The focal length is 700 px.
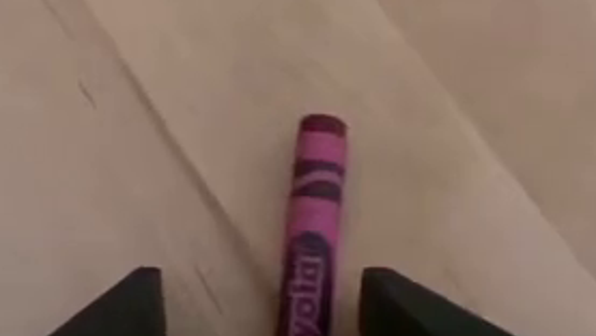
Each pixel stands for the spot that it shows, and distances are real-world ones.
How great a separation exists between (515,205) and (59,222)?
0.239 ft

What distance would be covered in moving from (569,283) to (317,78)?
0.051 meters

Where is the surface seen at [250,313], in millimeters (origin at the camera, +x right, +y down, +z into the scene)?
(-7, 22, 105)

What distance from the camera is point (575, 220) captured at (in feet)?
0.391

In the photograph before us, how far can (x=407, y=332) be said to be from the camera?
0.090 metres

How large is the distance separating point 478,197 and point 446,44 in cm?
2.7

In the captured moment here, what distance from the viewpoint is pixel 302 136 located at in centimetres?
11.1

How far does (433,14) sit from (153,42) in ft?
0.161

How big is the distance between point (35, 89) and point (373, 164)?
0.185ft

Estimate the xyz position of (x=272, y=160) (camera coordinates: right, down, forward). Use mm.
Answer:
(-5, -1, 113)

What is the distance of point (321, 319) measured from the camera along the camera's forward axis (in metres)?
0.102

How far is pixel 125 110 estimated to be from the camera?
11.1cm

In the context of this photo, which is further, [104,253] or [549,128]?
[549,128]

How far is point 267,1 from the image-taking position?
122 millimetres

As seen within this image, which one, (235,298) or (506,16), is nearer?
(235,298)

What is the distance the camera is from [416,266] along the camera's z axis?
11.2 cm

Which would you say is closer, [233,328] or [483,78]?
[233,328]

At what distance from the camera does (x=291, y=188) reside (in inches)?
4.29

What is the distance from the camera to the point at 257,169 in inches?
4.41

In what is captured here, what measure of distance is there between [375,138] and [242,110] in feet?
0.073

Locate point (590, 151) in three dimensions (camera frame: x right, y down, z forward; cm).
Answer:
(4.8, -0.3, 12.4)
